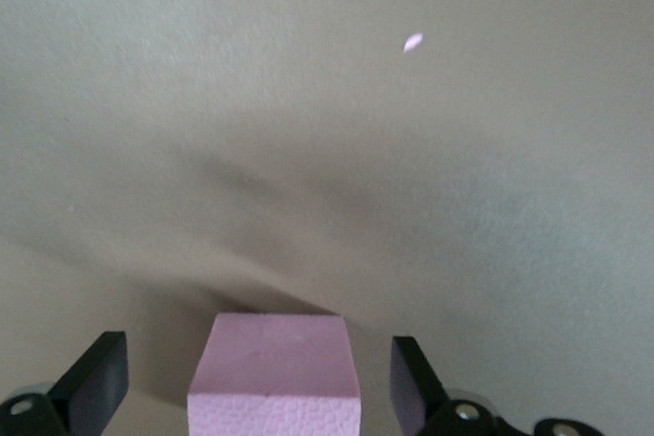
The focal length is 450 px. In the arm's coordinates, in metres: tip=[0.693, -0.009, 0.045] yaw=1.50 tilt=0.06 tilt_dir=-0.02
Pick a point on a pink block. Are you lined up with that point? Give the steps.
Pink block: at (275, 398)
Spot straight below the gripper: (265, 304)
Gap right in the picture ≈ 0.006 m
Gap up in the picture ≈ -0.009 m
Picture right, in the arm's axes = (cos(yaw), sin(yaw)) = (cos(1.50), sin(1.50)) = (0.071, 0.997)
Picture up, in the arm's axes = (-sin(yaw), cos(yaw)) = (-0.997, 0.071)
Move = gap right × picture right + gap up × picture up = 0.006 × (0.071, 0.997) + (-0.009) × (-0.997, 0.071) = (0.009, 0.005) m
Target = tip + move = (0.693, -0.009) + (0.009, 0.005) = (0.702, -0.004) m
Distance to move = √(0.009² + 0.005²) = 0.010 m
Lined up (within 0.02 m)? 0.010 < 0.02, so yes
